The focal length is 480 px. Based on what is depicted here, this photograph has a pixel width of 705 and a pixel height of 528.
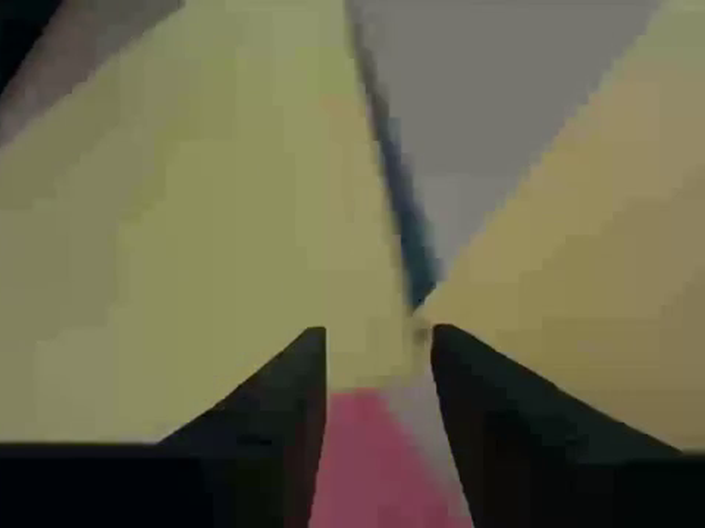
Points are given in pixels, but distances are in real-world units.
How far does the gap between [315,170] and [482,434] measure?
13.8cm

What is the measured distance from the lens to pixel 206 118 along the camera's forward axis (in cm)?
23.4

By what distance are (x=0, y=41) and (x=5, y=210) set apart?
0.437ft

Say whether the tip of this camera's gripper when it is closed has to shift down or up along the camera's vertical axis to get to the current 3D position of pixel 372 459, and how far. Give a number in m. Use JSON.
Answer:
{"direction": "down", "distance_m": 0.046}

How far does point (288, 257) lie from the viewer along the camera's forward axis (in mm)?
191

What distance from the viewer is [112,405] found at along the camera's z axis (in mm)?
223

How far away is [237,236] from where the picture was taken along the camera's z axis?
0.207m

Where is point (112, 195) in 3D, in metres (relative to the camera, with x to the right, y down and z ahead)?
(-0.134, -0.038, 0.258)

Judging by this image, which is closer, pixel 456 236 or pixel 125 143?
pixel 456 236

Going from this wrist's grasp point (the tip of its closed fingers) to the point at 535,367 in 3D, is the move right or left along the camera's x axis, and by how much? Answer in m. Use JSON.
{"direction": "right", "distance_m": 0.048}

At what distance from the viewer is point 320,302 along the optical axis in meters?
0.180

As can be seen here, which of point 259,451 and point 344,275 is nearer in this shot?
point 259,451

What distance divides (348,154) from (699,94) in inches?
4.37

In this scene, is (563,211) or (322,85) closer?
(563,211)

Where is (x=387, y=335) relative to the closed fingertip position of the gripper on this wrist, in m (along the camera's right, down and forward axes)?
(0.006, 0.005, 0.054)

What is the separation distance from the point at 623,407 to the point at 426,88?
12.4 centimetres

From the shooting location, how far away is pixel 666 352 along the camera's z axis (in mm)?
128

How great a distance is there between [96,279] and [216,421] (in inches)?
8.77

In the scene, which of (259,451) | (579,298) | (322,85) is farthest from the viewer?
(322,85)

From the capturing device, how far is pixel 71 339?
24.9cm

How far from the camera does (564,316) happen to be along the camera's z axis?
14.1 cm

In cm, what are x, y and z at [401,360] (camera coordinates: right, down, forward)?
(1.6, 3.2, 15.9)

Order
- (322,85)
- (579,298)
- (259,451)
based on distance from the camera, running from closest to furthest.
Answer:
(259,451) < (579,298) < (322,85)

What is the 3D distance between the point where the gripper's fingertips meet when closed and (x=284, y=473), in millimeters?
53

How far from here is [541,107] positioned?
0.157 m

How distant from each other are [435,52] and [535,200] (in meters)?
0.072

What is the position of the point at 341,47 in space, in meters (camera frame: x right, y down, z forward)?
(-0.005, -0.092, 0.201)
